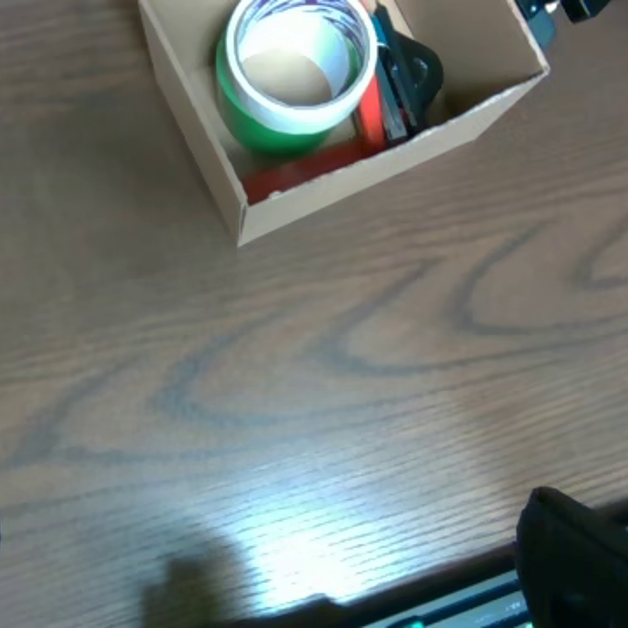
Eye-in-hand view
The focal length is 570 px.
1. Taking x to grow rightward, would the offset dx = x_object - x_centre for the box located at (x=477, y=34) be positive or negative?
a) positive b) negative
a
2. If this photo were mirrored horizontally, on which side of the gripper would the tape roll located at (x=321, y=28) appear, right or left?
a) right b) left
b
